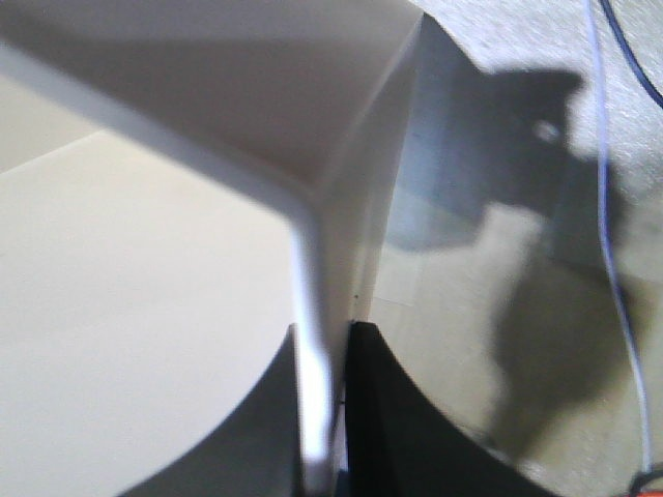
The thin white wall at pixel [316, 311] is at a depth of 0.08 meters.
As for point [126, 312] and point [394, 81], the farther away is point [126, 312].
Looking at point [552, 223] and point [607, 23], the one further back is point [552, 223].
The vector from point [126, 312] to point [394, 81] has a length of 0.17 meters.
